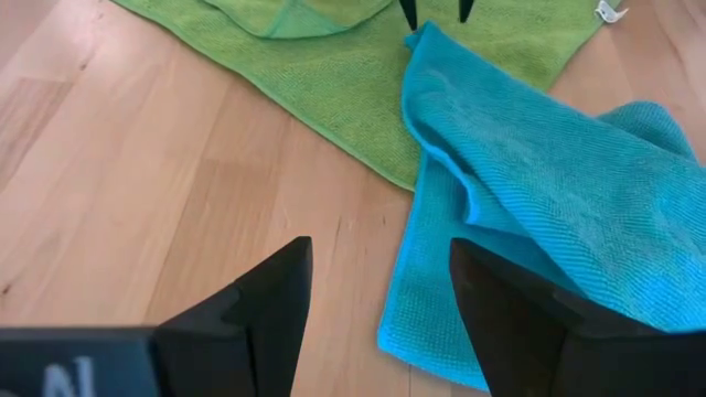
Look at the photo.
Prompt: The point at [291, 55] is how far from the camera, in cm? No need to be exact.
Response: approx. 25 centimeters

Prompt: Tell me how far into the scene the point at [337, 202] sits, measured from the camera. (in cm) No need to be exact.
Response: approx. 20 centimeters

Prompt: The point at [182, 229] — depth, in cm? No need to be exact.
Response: approx. 18 centimeters

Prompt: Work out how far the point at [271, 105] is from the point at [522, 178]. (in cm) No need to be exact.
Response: approx. 15 centimeters

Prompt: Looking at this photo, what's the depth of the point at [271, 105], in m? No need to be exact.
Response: approx. 0.23 meters

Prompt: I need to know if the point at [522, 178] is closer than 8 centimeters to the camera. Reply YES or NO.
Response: NO

